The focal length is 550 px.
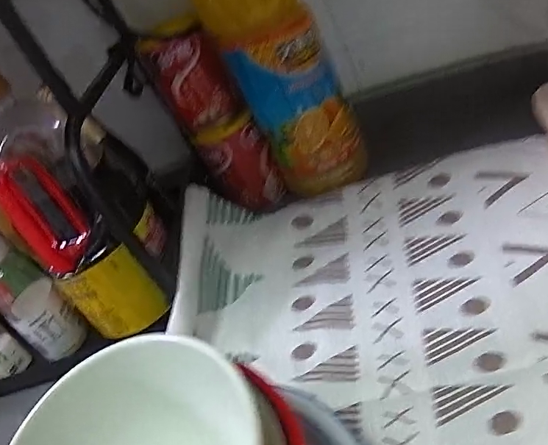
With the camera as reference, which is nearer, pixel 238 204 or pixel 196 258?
pixel 196 258

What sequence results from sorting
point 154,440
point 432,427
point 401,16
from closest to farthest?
point 154,440
point 432,427
point 401,16

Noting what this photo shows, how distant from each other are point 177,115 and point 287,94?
10.9 centimetres

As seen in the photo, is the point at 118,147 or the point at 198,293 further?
the point at 118,147

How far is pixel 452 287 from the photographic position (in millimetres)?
362

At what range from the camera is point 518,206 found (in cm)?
38.8

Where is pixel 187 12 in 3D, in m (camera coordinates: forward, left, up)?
(0.479, 0.080, 0.197)

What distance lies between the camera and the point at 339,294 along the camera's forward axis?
1.308ft

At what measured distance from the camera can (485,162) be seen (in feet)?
1.443

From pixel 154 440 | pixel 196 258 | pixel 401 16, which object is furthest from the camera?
pixel 401 16

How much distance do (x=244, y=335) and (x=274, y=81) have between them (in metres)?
0.201

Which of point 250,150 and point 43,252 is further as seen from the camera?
point 250,150

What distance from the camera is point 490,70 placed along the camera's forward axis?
1.615 feet

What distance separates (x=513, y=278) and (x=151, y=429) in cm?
25.0

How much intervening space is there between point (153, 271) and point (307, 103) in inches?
7.20

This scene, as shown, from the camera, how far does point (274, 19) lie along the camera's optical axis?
16.01 inches

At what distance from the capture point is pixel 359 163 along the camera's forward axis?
0.492m

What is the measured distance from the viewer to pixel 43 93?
390 mm

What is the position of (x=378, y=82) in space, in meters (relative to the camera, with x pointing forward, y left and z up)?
(0.529, -0.101, 0.142)

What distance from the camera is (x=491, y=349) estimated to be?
31.1 cm

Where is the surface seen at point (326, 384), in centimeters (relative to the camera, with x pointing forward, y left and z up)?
(34.3, -3.4, -10.4)

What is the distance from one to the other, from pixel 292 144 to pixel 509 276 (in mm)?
213

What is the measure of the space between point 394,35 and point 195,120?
0.203m
